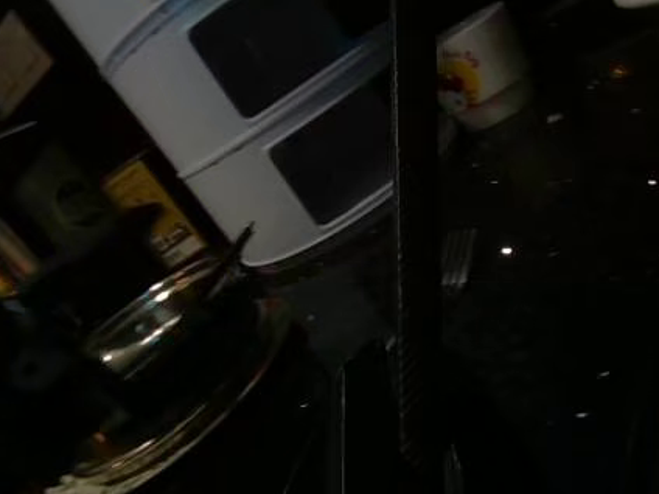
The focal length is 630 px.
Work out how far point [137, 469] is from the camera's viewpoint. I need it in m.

0.347m.

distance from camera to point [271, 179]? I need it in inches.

19.7in.

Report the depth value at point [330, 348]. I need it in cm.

34.5cm.

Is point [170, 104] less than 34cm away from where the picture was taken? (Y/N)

N.

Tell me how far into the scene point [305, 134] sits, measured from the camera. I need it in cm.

49.1cm.

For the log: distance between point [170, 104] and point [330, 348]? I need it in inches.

10.2in.

